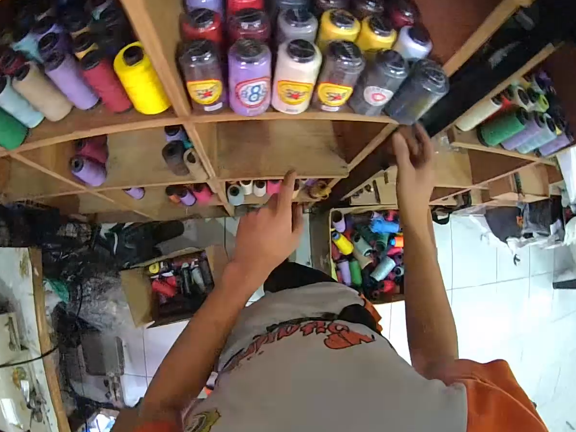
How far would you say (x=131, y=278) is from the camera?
38.93 inches

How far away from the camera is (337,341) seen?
0.29m

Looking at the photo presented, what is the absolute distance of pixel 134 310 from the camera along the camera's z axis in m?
0.96

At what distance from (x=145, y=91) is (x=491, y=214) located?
1.86 meters

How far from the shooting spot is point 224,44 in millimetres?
267

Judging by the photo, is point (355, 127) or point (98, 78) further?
point (355, 127)

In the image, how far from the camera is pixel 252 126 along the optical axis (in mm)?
660

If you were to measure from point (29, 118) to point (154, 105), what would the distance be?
219mm

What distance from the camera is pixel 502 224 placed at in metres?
1.44

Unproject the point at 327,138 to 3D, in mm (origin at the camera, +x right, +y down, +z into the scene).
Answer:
(105, -201, 748)

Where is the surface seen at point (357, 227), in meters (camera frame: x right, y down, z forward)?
(0.279, 0.043, 1.168)

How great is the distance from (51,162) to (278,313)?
573 mm

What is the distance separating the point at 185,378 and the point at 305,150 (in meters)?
0.56

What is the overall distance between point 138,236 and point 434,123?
1261 mm

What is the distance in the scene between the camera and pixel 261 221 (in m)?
0.38

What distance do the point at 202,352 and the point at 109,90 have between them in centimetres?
35.2

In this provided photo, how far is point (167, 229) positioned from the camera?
1.30 meters

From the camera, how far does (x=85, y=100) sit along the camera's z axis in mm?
318

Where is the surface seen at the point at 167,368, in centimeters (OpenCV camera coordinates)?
(-14.9, 19.4, 31.8)
